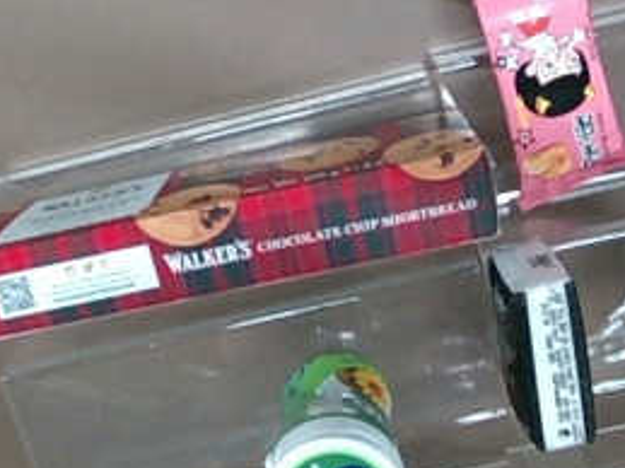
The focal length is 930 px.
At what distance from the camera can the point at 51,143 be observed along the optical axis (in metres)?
0.500

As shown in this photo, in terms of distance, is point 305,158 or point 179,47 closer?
point 305,158

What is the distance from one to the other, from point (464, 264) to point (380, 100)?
0.098 m

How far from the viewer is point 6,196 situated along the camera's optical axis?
20.00 inches

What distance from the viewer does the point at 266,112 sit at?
19.23 inches

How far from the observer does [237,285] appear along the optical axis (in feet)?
1.321

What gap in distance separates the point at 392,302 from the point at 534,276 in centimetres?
14.5

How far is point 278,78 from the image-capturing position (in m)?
0.486

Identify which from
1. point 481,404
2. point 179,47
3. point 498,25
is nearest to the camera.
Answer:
point 498,25

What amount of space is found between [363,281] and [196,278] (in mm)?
126

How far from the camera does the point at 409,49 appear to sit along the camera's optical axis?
1.572 ft

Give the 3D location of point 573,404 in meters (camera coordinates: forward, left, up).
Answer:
(0.378, -0.106, -0.069)

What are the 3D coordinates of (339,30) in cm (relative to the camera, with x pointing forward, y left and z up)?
(47.8, -1.4, 10.5)

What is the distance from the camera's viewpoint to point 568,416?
379mm

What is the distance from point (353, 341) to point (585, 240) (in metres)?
0.140

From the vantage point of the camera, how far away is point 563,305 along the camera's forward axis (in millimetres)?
364

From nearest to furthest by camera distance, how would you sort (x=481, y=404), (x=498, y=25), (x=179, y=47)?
(x=498, y=25)
(x=179, y=47)
(x=481, y=404)

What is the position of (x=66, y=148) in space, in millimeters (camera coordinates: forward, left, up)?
(500, 132, 46)

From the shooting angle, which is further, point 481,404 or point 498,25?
point 481,404

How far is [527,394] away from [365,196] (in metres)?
0.105

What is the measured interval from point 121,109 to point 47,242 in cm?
11.9

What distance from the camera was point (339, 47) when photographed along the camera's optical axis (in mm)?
480
